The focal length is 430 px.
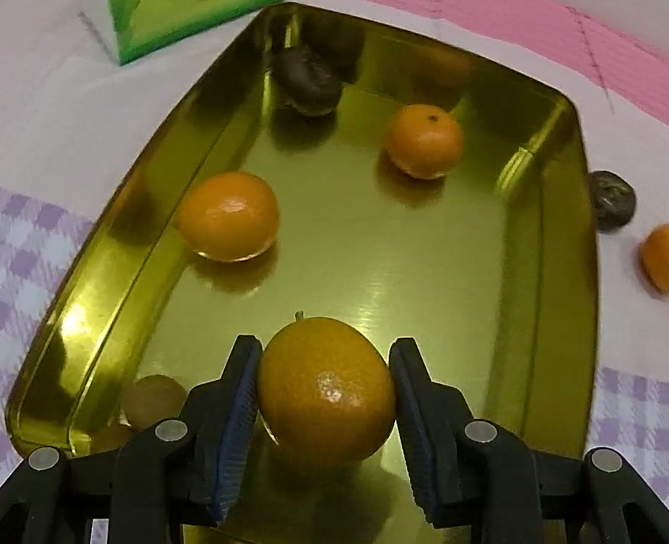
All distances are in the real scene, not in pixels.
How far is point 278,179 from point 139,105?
9.7cm

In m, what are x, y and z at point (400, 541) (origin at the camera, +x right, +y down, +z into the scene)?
(0.025, 0.103, 0.141)

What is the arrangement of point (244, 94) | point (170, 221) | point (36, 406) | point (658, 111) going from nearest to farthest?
point (36, 406), point (170, 221), point (244, 94), point (658, 111)

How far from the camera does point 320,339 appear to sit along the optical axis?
0.350ft

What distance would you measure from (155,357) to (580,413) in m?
0.159

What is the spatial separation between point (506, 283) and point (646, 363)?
9.8cm

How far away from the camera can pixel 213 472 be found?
71 millimetres

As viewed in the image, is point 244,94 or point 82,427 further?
point 244,94

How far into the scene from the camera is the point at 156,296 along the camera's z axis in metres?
0.169

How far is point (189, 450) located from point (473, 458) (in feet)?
0.177

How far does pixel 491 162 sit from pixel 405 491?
176 mm

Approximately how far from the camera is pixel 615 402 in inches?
6.84

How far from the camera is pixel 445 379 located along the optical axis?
172 mm

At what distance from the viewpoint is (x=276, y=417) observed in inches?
4.02

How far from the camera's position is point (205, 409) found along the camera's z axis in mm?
87

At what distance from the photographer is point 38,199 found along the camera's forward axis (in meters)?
0.179

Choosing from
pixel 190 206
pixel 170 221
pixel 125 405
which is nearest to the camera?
pixel 125 405

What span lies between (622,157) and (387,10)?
8.25 inches

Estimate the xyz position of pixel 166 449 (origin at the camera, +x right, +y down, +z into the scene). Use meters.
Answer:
(-0.031, 0.034, 0.073)

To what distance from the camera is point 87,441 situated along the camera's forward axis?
0.136m

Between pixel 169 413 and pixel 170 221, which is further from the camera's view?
pixel 170 221

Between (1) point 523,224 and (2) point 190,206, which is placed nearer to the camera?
(2) point 190,206

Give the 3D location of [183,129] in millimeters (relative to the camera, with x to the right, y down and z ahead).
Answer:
(-62, -57, 162)
